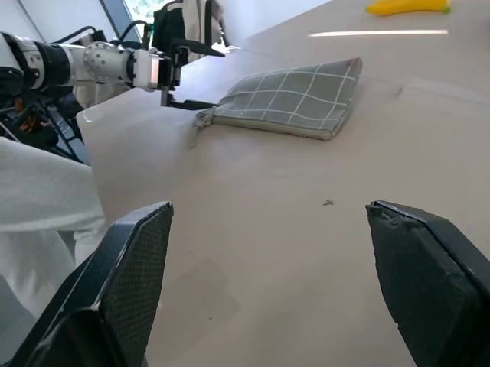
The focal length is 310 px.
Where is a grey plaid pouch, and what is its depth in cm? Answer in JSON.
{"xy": [298, 101], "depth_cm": 37.9}
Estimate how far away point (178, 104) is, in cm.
46.5
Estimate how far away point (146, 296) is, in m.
0.075
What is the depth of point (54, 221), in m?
0.653
